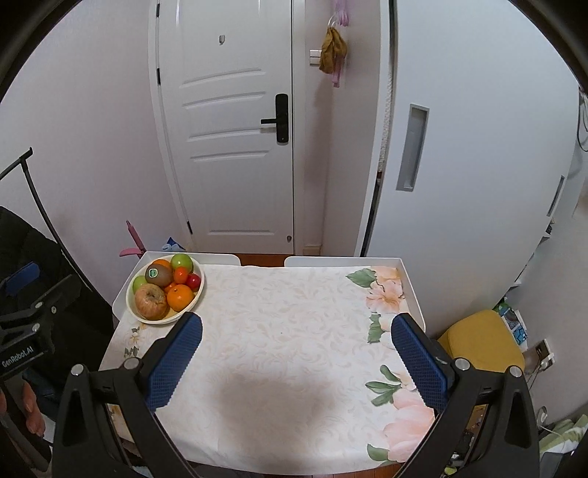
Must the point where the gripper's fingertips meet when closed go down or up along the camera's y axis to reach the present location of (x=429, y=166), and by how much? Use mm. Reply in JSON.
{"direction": "up", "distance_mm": 227}

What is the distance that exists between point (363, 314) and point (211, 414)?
0.332m

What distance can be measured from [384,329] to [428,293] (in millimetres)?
450

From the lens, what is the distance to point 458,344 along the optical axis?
2.082ft

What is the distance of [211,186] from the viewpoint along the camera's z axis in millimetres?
1300

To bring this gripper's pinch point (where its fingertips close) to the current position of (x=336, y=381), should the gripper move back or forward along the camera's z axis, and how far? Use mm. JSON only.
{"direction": "forward", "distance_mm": 190}

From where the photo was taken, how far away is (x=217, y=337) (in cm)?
38.1

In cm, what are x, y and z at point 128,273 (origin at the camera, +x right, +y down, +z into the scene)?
(-84.6, 11.3, 91.3)

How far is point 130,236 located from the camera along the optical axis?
0.930 m

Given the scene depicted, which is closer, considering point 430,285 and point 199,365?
point 199,365

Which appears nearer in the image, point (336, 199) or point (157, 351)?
point (157, 351)

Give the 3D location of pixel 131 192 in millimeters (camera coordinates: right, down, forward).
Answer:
(-836, -301, 901)

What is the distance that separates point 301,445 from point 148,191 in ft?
4.369

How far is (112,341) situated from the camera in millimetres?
337

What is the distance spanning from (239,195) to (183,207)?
42.6cm

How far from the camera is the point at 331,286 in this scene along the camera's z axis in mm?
478

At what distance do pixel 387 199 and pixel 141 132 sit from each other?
1.239 metres

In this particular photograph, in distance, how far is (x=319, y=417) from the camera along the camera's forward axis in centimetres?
27.3

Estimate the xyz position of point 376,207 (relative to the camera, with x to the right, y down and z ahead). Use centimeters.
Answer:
(19.0, -10.2, 49.4)

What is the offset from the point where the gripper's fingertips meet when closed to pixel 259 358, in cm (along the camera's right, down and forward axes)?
(-6.1, 14.7, 22.4)

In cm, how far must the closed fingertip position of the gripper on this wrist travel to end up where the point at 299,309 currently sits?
31.4

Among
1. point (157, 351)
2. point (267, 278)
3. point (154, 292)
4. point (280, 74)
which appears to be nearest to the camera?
point (157, 351)

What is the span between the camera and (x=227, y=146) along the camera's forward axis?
3.724ft

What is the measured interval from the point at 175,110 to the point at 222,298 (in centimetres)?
115.9

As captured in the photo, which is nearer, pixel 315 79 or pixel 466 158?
pixel 466 158

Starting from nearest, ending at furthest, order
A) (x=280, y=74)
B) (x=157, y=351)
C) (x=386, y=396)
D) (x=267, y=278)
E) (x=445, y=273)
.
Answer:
(x=157, y=351) < (x=386, y=396) < (x=267, y=278) < (x=445, y=273) < (x=280, y=74)

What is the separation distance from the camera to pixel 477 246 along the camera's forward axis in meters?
0.565
